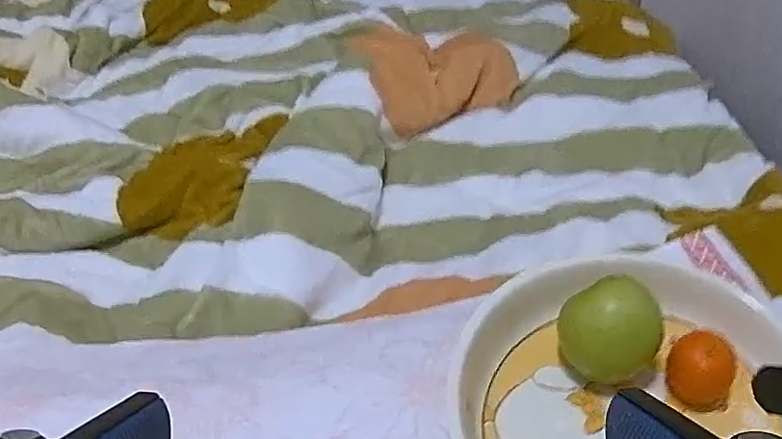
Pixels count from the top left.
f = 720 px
### Width of the green apple @ (609, 327) please. Report lengths in centimeters. Roughly is fine.
My estimate is 5 cm.

### Next, the distance between the green apple @ (609, 327) and the cream plate @ (529, 427). Report lengths in centimeters. Roughly is fine.
Just about 6 cm.

